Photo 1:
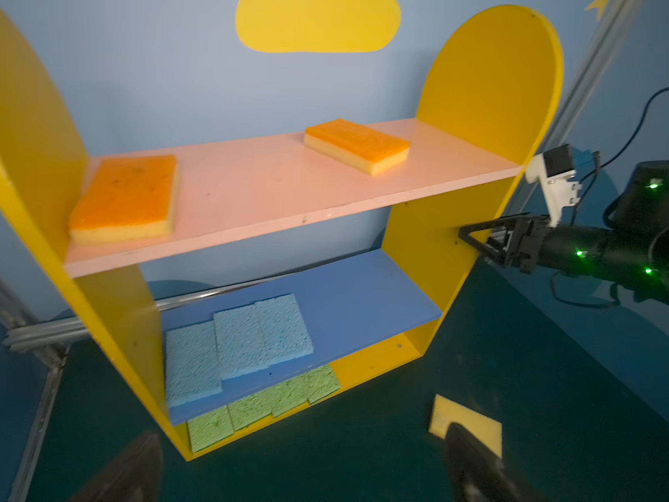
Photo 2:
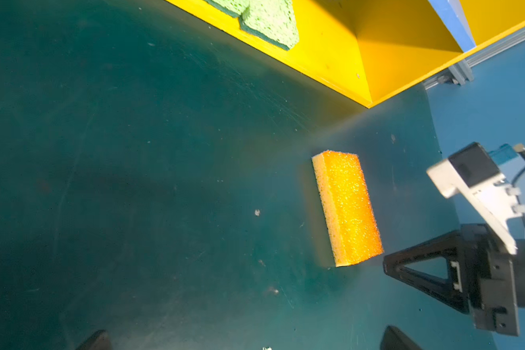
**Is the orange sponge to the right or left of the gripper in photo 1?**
left

